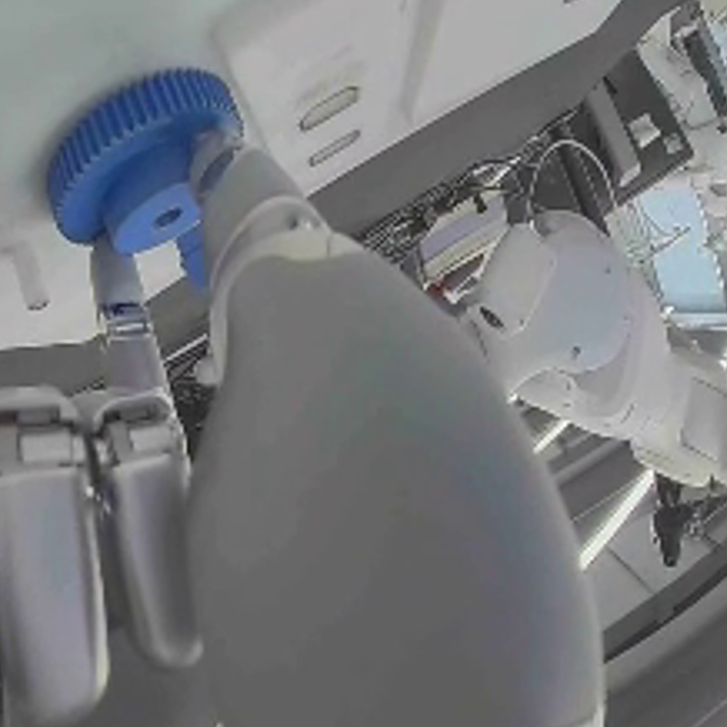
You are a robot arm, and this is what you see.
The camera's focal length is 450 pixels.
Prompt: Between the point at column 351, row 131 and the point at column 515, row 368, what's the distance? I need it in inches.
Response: 6.5in

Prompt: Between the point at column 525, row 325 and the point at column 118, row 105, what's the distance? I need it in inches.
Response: 9.1in

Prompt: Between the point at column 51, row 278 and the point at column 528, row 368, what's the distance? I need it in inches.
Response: 10.6in

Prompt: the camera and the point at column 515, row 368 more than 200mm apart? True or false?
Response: True

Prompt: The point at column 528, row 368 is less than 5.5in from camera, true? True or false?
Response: False

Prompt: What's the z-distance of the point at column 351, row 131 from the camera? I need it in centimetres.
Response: 18.2cm

